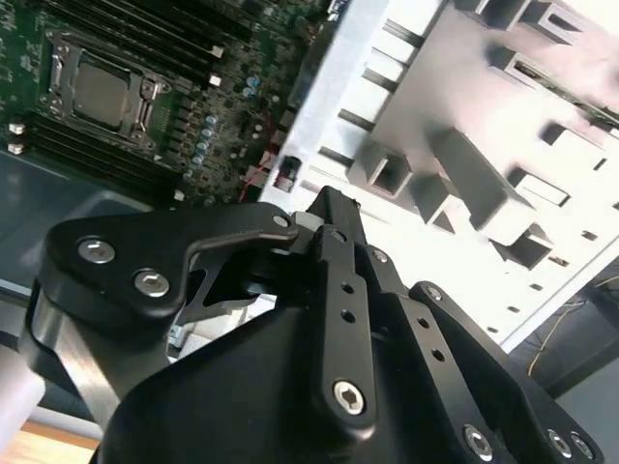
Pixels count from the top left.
What's the camera's distance to the grey fixture at 464,78? A rough figure will do. 321 millimeters, roughly.
What's the straight distance from the grey fixture at 464,78 over to the spot at pixel 332,235? A rough figure will do. Somewhere around 266 millimeters.
How much distance lies between the processor socket at 102,92 and the spot at pixel 604,128, point to point? A rough figure will do. The distance is about 426 millimeters.
From the viewpoint of this shot, is the processor socket at 102,92 under 200 millimeters away? Answer yes or no. no
